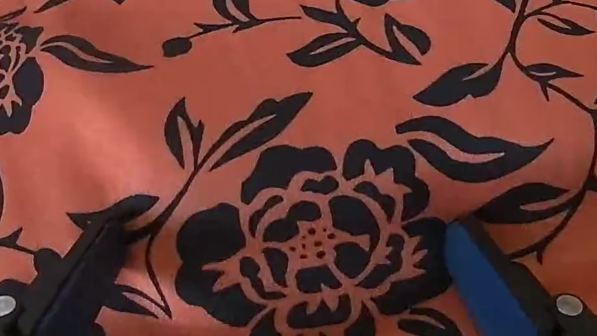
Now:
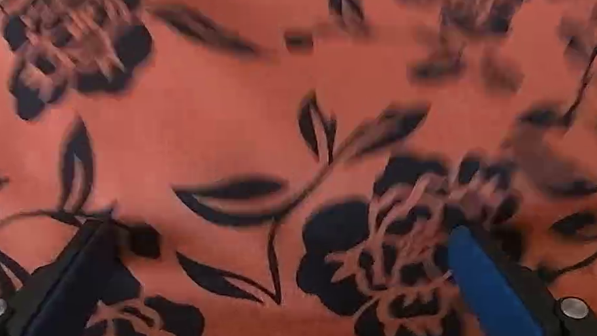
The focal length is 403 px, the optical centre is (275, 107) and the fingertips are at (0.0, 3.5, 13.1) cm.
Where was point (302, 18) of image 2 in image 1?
[183, 24]
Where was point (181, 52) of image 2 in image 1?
[64, 83]
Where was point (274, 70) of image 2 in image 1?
[147, 84]
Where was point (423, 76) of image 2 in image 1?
[306, 62]
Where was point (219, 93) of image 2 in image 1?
[94, 116]
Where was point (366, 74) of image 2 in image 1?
[241, 71]
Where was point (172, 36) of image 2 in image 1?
[57, 69]
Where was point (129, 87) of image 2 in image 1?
[26, 123]
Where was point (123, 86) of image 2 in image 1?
[22, 123]
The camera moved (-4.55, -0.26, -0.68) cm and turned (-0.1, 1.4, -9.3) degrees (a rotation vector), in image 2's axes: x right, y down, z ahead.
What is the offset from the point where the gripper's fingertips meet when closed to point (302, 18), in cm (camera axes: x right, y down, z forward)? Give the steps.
In image 1: (183, 24)
Lens distortion: small
Without the rotation = (183, 24) rotated by (0.1, -1.4, 9.3) degrees = (187, 8)
Shift in x = 187 − 302 = -115 px
Pixels from centre = 187 − 275 = -88 px
Depth = (focal length × move right − pixels from centre × move ahead) ÷ shift = (403 × (-4.55) − (-88) × (-0.68)) ÷ (-115) = (-1833.65 − 59.84) ÷ (-115) = -1893.49 ÷ (-115) = 16.5 cm
Right of the camera = (x − centre x) × depth ÷ focal length = (302 − 275) × 16.5 ÷ 403 = 1.1 cm
Down from the camera = (y − centre y) × depth ÷ focal length = (18 − 107) × 16.5 ÷ 403 = -3.6 cm
From the fingertips = (right, down, depth) − fingertips = (1.1, -3.6, 16.5) − (0.0, 3.5, 13.1) = (1.1, -7.1, 3.4) cm
If I closed now, would that point be between the fingertips? no
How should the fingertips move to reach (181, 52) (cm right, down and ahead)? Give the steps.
In image 1: (64, 83)
Lens distortion: too large to triangulate
Estimated depth ≈ 14.2 cm
Right of the camera = (x − centre x) × depth ÷ focal length = (181 − 275) × 14.2 ÷ 403 = -3.3 cm
Down from the camera = (y − centre y) × depth ÷ focal length = (52 − 107) × 14.2 ÷ 403 = -1.9 cm
From the fingertips = (right, down, depth) − fingertips = (-3.3, -1.9, 14.2) − (0.0, 3.5, 13.1) = (-3.3, -5.4, 1.1) cm
If I closed now, would that point be between the fingertips? no
